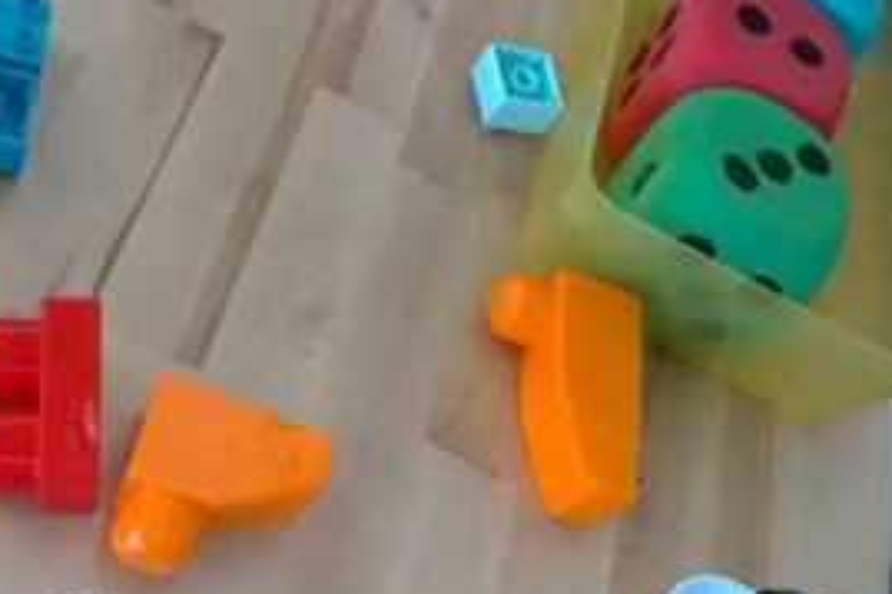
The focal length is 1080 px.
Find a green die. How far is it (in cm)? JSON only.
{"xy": [734, 177], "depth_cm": 41.7}
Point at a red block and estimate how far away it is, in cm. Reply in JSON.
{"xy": [41, 356], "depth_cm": 33.6}
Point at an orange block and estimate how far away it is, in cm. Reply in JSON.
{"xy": [233, 466], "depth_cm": 34.4}
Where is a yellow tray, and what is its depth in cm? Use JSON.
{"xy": [820, 356], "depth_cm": 44.7}
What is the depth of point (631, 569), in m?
0.426
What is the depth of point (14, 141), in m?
0.370
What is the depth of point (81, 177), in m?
0.401
